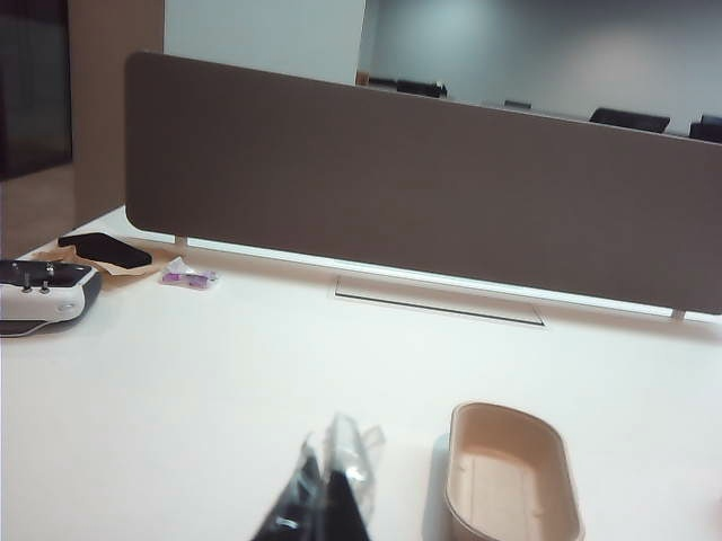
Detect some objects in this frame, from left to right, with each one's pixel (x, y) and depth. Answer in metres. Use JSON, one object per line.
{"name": "white and black controller", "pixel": [34, 295], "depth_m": 0.620}
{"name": "brown paper", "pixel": [68, 254], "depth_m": 0.830}
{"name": "brown desk divider panel", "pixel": [235, 154], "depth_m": 0.920}
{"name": "beige rectangular container", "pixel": [509, 478], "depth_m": 0.519}
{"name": "black office chair", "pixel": [607, 116], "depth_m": 2.052}

